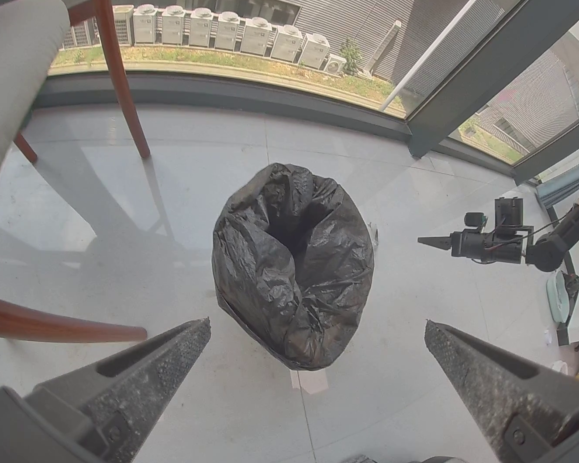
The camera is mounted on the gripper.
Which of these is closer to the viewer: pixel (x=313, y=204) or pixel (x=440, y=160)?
Pixel (x=313, y=204) is in front.
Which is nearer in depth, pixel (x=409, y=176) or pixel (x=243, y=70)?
Pixel (x=243, y=70), by the look of it.
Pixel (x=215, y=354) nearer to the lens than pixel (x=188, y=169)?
yes
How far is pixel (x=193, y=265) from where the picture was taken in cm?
It's 47.0 cm away.
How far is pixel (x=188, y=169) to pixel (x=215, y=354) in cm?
That's roughly 42.9 cm.
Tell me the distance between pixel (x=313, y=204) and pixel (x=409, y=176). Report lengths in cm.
Best guess: 67.6 cm.
